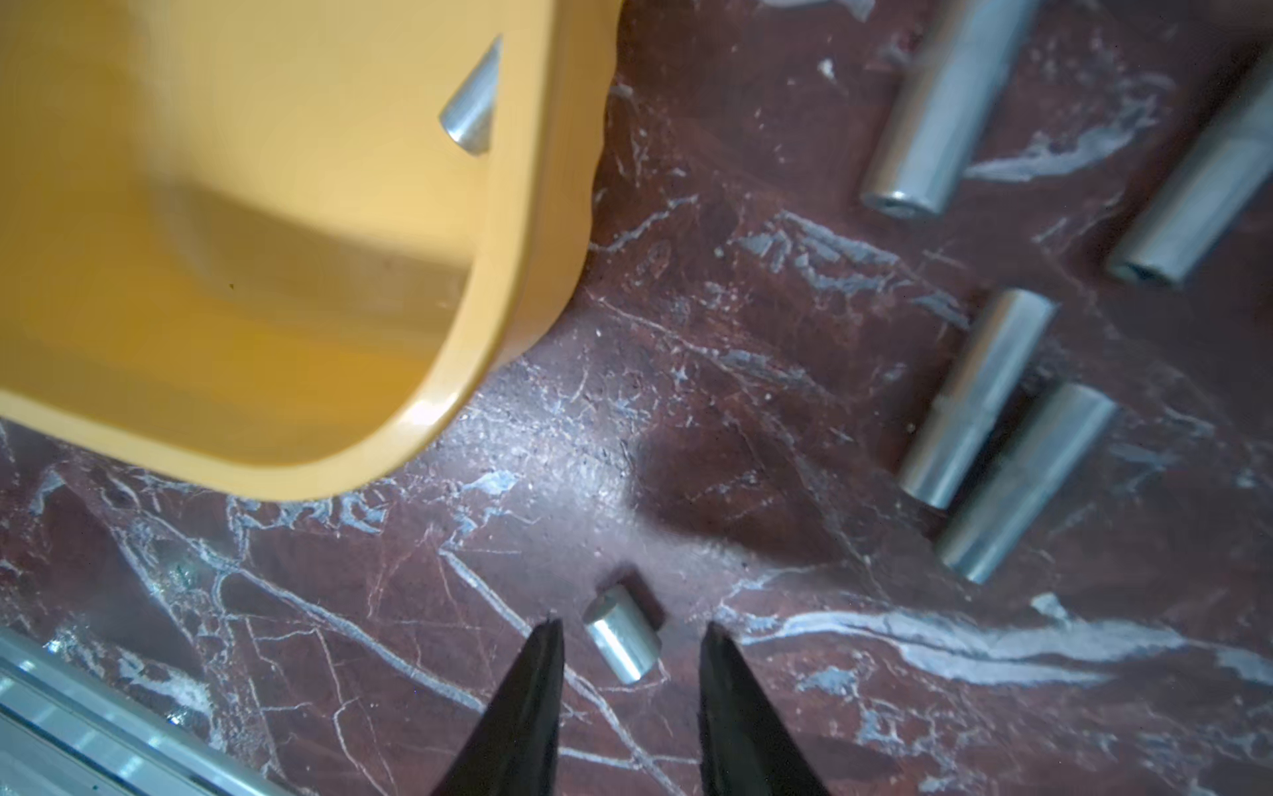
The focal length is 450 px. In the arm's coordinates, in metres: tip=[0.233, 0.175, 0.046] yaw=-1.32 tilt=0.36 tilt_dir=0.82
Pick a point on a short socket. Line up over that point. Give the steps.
Short socket: pixel (622, 641)
Where the gripper would land: (655, 551)
Gap right in the picture ≈ -0.009 m
Gap up in the picture ≈ -0.023 m
Picture right, in the arm's axes = (cos(yaw), sin(yaw)) = (cos(-1.32), sin(-1.32)) = (0.248, -0.969)
Picture up, in the arm's axes = (-sin(yaw), cos(yaw)) = (0.969, 0.248)
Move = gap right × picture right + gap up × picture up = -0.009 × (0.248, -0.969) + (-0.023) × (0.969, 0.248) = (-0.025, 0.003) m
Target = tip + move = (0.233, 0.175) + (-0.025, 0.003) = (0.208, 0.178) m
Length of the move = √((-0.025)² + 0.003²) = 0.025 m
Lined up to begin with (within 0.02 m)? 0.025 ≥ 0.02, so no
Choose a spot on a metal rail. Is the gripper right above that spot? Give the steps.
Metal rail: pixel (103, 730)
Where the gripper would land: (655, 551)
Gap right in the picture ≈ -0.265 m
Gap up in the picture ≈ -0.121 m
Picture right, in the arm's axes = (cos(yaw), sin(yaw)) = (cos(-1.32), sin(-1.32)) = (0.248, -0.969)
Picture up, in the arm's axes = (-sin(yaw), cos(yaw)) = (0.969, 0.248)
Move = gap right × picture right + gap up × picture up = -0.265 × (0.248, -0.969) + (-0.121) × (0.969, 0.248) = (-0.183, 0.227) m
Target = tip + move = (0.233, 0.175) + (-0.183, 0.227) = (0.050, 0.402) m
Length of the move = √((-0.183)² + 0.227²) = 0.292 m
Lined up (within 0.02 m)? 0.292 ≥ 0.02, so no
